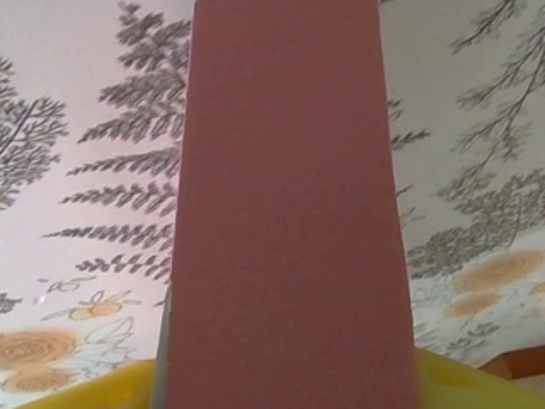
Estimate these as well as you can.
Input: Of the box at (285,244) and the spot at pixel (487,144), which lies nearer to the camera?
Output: box at (285,244)
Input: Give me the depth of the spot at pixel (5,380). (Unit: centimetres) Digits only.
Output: 27.0
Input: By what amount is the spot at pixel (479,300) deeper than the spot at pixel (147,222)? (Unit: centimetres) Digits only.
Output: 14.1
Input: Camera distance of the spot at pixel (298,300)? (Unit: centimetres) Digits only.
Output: 7.8
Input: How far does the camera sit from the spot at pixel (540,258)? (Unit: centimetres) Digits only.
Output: 28.6
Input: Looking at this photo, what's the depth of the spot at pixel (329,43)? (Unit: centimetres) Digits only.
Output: 9.2
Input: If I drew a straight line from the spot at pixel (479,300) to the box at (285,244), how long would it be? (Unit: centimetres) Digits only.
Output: 26.3
